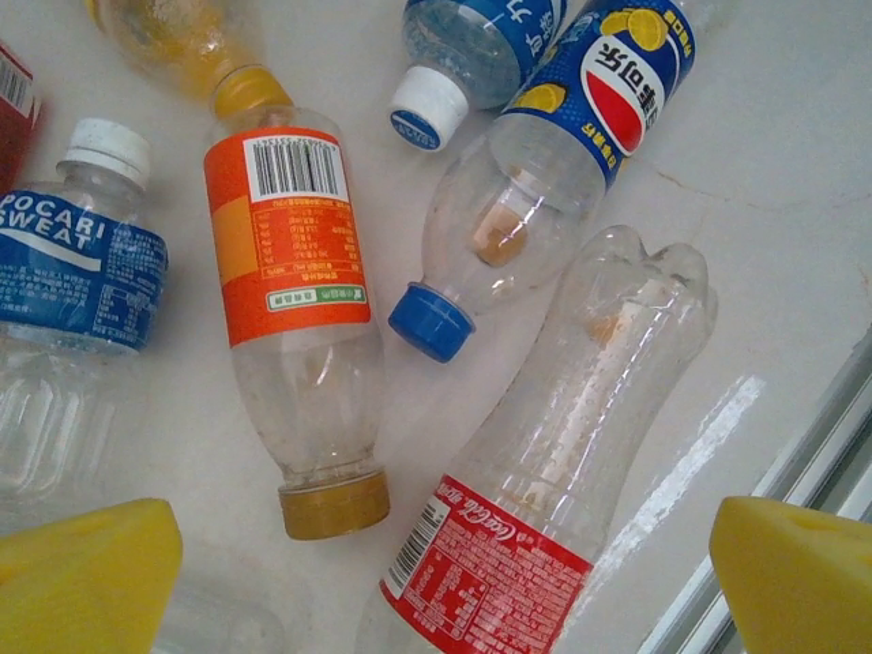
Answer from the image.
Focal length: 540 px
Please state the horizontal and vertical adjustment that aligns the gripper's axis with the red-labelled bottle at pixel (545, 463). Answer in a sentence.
The alignment correction needed for the red-labelled bottle at pixel (545, 463) in the end effector's frame is 0.034 m to the right and 0.047 m down.
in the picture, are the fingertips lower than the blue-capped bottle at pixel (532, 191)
Yes.
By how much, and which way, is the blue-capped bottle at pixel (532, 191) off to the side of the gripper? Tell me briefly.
Maybe 0.034 m to the right.
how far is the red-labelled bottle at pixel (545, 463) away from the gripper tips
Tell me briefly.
Estimated at 0.093 m.
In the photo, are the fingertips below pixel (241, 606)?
No.
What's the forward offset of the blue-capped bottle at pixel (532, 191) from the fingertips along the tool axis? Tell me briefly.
Roughly 0.139 m.
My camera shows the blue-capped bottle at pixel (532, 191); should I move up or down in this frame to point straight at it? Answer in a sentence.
Head up to aim at the blue-capped bottle at pixel (532, 191).
